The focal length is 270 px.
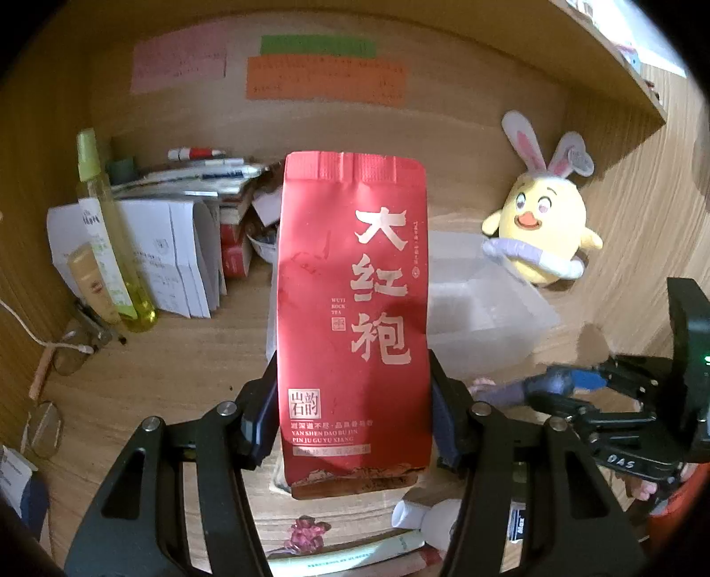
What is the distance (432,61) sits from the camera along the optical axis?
0.878ft

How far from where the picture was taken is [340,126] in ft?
1.04

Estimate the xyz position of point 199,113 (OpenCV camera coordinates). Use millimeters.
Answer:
(-205, -227, 261)

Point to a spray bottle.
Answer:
(107, 222)

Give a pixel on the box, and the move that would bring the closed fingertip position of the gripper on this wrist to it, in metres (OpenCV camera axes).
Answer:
[488, 302], offset (0.173, -0.015, 0.191)

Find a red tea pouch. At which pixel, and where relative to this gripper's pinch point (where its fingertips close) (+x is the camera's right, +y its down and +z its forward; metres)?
[353, 311], offset (0.000, -0.027, -0.039)

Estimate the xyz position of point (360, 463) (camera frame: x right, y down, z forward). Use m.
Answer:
(0.002, 0.062, 0.081)

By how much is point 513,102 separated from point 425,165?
199mm

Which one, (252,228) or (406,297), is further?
(252,228)

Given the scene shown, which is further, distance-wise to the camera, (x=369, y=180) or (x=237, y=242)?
(x=237, y=242)

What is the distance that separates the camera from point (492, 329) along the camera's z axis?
18.9cm

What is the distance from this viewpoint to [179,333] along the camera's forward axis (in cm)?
24.4

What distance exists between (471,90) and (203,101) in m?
0.38

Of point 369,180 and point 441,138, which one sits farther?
point 441,138

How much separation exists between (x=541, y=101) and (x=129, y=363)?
69.1 cm

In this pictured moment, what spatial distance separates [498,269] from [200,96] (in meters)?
0.44

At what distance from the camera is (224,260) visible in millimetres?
289

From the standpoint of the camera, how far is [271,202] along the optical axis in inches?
11.47

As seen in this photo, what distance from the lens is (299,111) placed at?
29.4 centimetres

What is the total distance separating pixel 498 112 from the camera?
321 millimetres
